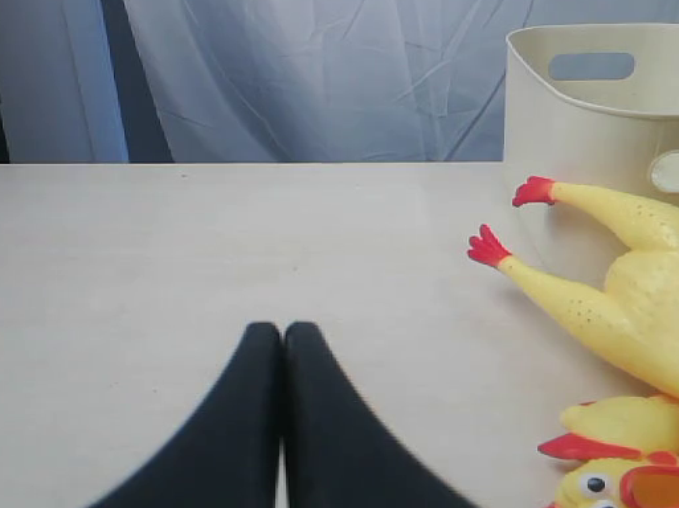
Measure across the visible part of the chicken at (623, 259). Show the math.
Actual size ≈ 8.5 cm
Endpoints: (579, 338), (656, 202)
Size in the image = √((656 - 579)² + (338 - 202)²) = 156 px
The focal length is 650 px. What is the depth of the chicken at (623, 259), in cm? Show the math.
Depth = focal length · actual size / size in the image = 650 · 8.5 / 156 = 35.4 cm
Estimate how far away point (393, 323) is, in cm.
45.0
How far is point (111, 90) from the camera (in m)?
1.022
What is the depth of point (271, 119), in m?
0.921
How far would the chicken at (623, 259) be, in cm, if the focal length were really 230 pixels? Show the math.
Depth = focal length · actual size / size in the image = 230 · 8.5 / 156 = 12.5 cm
